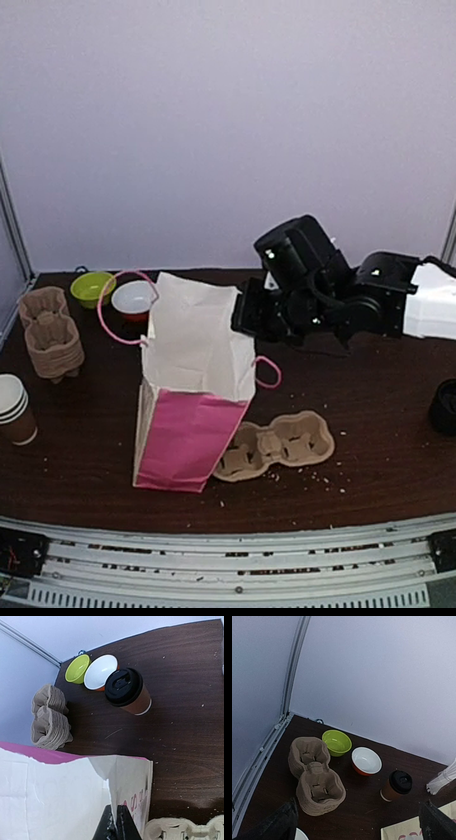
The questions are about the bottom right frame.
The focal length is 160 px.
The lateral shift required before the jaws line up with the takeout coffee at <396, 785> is 11.7 cm right.
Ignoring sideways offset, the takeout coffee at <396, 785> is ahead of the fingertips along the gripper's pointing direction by 28.4 cm.
